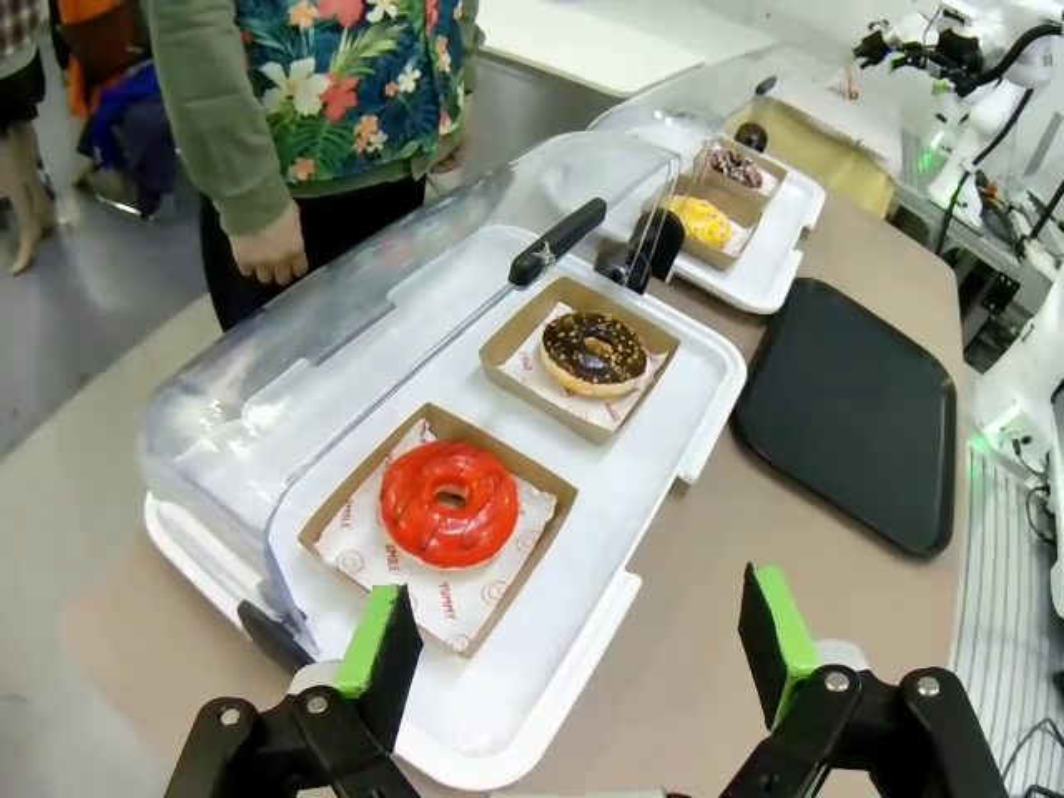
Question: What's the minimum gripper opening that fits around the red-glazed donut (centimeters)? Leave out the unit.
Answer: 9.1

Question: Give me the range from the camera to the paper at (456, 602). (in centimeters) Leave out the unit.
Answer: 37.7

